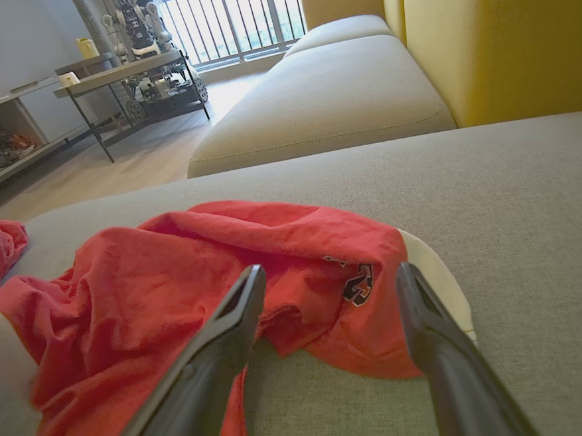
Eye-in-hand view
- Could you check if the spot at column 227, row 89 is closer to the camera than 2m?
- no
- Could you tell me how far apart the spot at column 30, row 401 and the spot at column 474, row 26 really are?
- Close to 68.5cm.
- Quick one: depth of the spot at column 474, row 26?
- About 51.0cm from the camera.
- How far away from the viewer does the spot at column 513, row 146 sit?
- Around 32.7cm.
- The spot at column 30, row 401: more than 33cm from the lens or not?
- no
